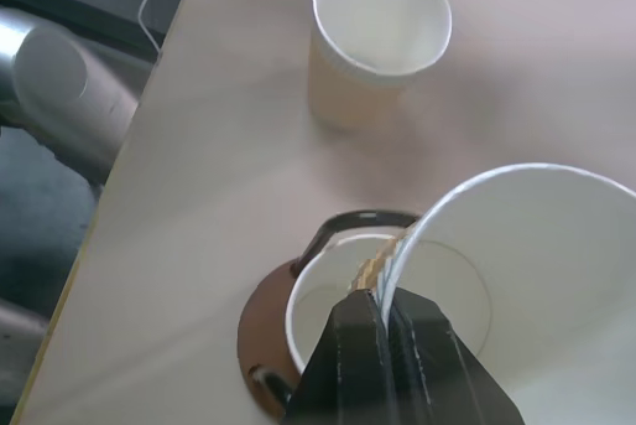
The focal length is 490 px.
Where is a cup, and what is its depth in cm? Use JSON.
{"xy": [381, 30], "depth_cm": 28.2}
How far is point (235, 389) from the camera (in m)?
0.277
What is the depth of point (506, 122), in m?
0.349
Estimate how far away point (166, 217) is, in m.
0.285
